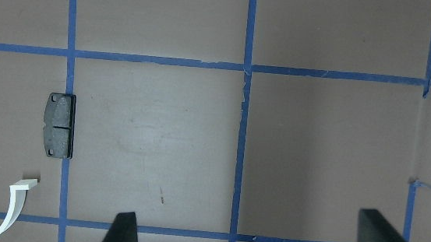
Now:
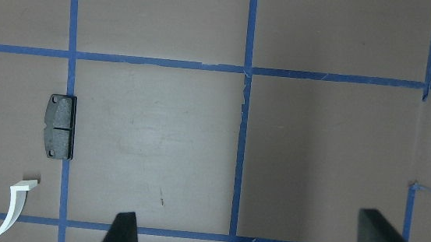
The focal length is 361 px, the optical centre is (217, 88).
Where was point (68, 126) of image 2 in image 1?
[67, 125]
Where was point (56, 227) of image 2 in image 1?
[56, 226]
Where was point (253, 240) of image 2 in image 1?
[254, 238]
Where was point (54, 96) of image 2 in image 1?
[53, 94]
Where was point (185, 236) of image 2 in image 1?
[186, 235]
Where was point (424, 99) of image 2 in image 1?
[424, 96]
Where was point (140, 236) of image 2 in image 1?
[140, 234]
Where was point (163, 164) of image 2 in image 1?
[163, 163]
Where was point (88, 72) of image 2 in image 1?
[87, 71]
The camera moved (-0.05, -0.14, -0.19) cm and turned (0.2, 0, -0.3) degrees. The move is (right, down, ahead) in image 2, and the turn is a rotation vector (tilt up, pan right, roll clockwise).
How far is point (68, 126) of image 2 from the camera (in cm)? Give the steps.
In image 1: (67, 125)
Lens distortion: small
Corrected for the turn = (67, 125) rotated by (-0.2, 0, 0.3) degrees = (67, 125)
Parallax in x = 67 - 68 = -1 px, too small to triangulate
Depth ~ 48.8 cm
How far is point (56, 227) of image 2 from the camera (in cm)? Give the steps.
In image 1: (56, 226)
Lens distortion: small
Corrected for the turn = (56, 226) rotated by (-0.2, 0, 0.3) degrees = (55, 227)
Parallax in x = 55 - 56 = -1 px, too small to triangulate
Depth ~ 50.9 cm
